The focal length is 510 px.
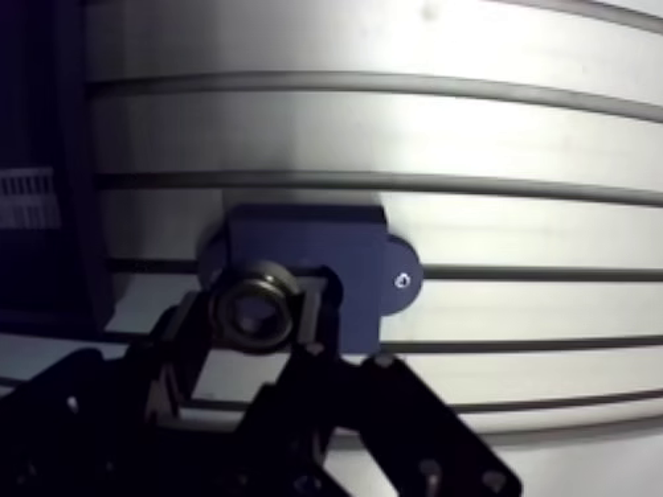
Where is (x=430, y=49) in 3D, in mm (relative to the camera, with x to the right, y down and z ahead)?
(46, -94, 224)

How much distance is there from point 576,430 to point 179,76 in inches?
13.57

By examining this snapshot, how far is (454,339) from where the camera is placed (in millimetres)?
290

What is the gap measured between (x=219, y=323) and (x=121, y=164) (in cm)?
12.5

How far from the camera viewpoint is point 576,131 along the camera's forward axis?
23.7 cm

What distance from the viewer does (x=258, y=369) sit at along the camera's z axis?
300 mm

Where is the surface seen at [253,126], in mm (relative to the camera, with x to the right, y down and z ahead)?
(-38, -60, 241)

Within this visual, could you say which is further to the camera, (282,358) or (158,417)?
(282,358)

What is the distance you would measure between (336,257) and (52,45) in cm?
17.3

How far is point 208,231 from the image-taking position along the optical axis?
0.264 meters

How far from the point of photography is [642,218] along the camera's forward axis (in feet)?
0.840

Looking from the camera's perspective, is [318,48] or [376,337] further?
[376,337]

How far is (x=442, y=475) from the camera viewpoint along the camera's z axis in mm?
89

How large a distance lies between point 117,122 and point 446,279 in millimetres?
196

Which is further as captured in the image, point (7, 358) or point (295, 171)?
point (7, 358)

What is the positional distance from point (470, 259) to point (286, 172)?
0.108 m

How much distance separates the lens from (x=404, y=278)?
26.5 centimetres

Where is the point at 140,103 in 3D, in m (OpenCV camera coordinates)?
(-0.096, -0.073, 0.236)

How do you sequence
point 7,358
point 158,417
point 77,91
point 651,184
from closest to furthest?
point 158,417, point 77,91, point 651,184, point 7,358

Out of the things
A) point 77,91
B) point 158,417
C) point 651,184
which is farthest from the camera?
point 651,184

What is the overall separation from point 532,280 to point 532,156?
7.4 centimetres

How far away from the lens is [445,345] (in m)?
0.298

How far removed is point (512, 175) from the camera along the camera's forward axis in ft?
0.814
